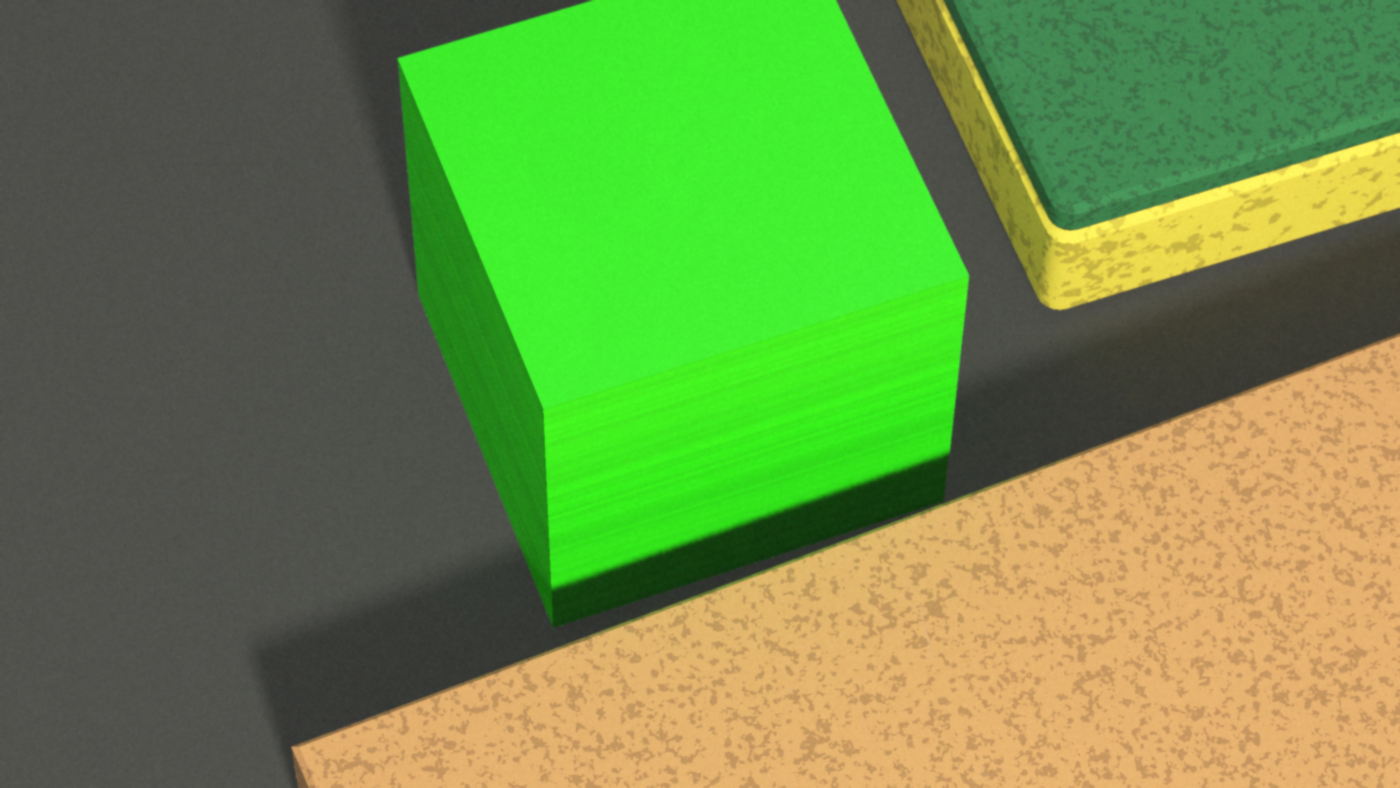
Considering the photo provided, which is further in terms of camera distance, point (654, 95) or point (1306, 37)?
point (1306, 37)

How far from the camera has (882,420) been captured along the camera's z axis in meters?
0.562

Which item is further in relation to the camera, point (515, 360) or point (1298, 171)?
point (1298, 171)

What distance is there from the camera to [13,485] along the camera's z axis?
1.926 feet

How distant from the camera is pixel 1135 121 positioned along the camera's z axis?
587mm

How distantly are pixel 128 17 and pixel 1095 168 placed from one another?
0.473ft

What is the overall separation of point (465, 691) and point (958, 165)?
11.9cm

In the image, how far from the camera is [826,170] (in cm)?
54.7

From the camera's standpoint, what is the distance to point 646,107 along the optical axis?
0.552 metres

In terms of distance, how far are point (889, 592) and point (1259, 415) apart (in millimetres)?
55

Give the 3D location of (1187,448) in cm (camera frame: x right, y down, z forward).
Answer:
(6.3, 0.7, 56.4)

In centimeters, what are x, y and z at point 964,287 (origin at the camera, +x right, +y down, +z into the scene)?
(3.3, -1.3, 54.1)

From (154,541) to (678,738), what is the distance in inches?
3.33

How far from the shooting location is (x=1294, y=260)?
608mm

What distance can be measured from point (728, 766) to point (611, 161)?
77mm

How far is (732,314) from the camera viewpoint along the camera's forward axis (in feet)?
1.759

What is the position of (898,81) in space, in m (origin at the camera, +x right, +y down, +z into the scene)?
(0.028, -0.045, 0.623)

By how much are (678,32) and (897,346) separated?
0.050 m

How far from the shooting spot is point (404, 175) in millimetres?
614

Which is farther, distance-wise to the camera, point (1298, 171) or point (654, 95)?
point (1298, 171)

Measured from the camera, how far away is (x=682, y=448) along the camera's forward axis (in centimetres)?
54.9
